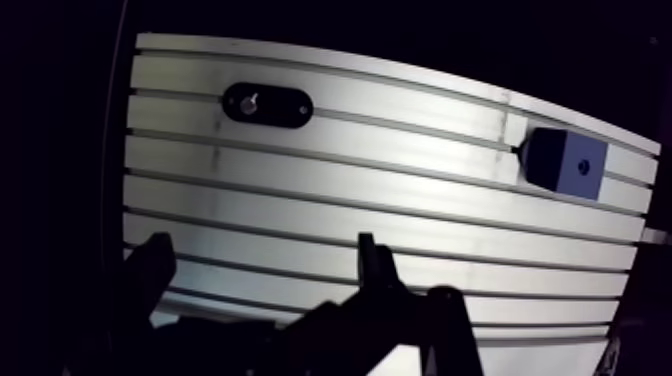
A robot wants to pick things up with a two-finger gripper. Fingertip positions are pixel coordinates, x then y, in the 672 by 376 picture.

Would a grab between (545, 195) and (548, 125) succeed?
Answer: Yes

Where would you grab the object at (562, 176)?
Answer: [[557, 197], [570, 127]]

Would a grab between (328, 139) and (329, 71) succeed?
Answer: No

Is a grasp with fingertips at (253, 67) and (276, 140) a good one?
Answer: Yes

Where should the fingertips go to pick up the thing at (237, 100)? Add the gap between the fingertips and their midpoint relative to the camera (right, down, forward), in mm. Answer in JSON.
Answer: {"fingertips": [[263, 135], [272, 75]], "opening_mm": 70, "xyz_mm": [-73, -106, 425]}

